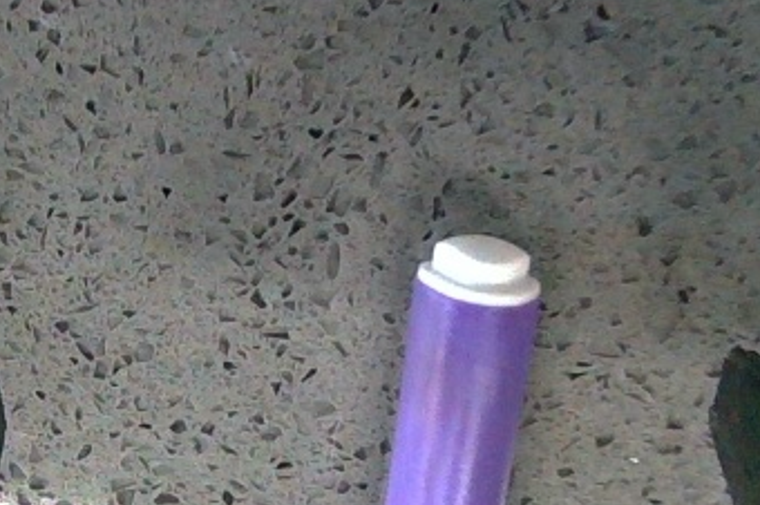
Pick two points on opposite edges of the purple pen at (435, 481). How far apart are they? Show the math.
Physical size: about 1.5 cm
Edges: (389, 475), (507, 492)
Size in the image = sqrt((507 - 389)^2 + (492 - 475)^2) = 119 px
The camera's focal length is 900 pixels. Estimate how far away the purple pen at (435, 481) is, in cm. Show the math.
Distance = focal length * physical size / size in the image = 900 * 1.5 / 119 = 11.3 cm
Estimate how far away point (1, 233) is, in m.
0.12
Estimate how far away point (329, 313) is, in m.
0.12
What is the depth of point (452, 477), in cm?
11.2
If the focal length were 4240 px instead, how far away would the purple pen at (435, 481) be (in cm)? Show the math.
Distance = focal length * physical size / size in the image = 4240 * 1.5 / 119 = 53.4 cm
